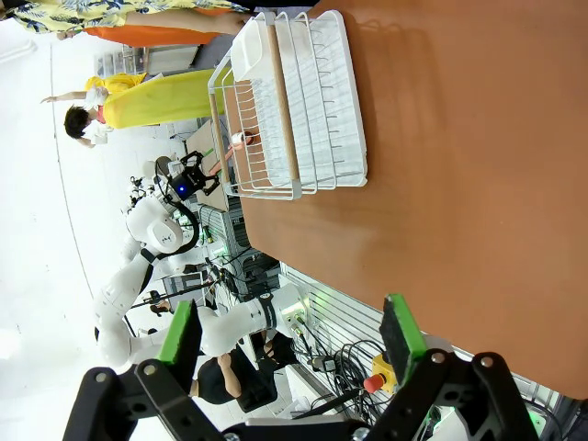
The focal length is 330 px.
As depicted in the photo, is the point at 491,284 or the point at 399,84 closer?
the point at 491,284

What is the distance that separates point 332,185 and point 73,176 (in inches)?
128.81

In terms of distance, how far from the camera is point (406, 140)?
0.45 m

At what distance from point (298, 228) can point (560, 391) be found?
694 mm

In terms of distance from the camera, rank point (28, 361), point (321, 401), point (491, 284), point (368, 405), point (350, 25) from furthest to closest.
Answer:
point (28, 361) → point (321, 401) → point (368, 405) → point (350, 25) → point (491, 284)

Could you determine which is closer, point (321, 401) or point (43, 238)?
point (321, 401)

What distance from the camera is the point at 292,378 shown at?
4.598 ft

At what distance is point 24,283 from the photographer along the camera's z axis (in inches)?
104.20

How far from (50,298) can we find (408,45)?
12.412 feet

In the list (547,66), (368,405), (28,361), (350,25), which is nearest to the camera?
(547,66)

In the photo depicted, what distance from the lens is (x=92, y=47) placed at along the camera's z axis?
2.79 metres

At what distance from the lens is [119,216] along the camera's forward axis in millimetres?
3138

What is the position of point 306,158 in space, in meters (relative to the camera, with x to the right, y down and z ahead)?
(0.026, -0.151, 0.723)

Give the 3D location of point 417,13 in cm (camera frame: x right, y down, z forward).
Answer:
(16.3, -28.4, 35.6)

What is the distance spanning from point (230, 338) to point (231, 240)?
3.959 ft

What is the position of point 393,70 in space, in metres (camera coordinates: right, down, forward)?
(0.143, -0.227, 0.431)

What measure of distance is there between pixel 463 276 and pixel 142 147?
344.0 centimetres

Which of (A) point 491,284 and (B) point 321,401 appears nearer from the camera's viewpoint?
(A) point 491,284

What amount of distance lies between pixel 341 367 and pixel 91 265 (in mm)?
3059

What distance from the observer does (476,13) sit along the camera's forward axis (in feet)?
0.93

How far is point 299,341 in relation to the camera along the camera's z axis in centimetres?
122.6

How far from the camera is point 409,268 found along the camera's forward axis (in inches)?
20.19

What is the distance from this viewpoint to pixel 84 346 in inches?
116.78
